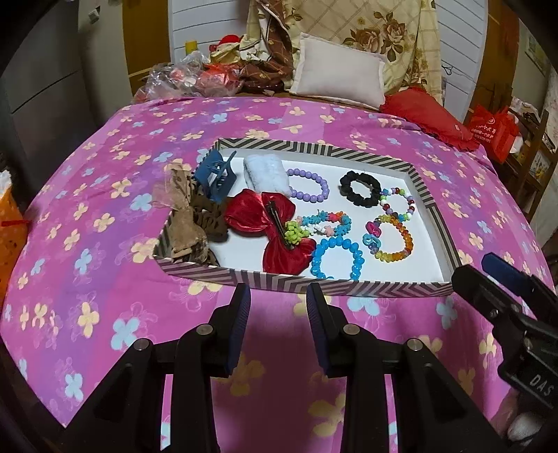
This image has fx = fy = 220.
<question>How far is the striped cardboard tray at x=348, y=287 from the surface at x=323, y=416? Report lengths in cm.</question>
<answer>11.7 cm</answer>
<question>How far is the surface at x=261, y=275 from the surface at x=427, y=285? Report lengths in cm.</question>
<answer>16.0 cm</answer>
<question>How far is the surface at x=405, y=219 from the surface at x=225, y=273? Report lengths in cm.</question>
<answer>24.7 cm</answer>
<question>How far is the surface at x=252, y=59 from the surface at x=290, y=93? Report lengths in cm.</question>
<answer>22.7 cm</answer>
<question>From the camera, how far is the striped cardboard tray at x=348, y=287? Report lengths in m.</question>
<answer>0.176 m</answer>
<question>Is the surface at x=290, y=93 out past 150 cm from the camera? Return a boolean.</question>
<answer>false</answer>
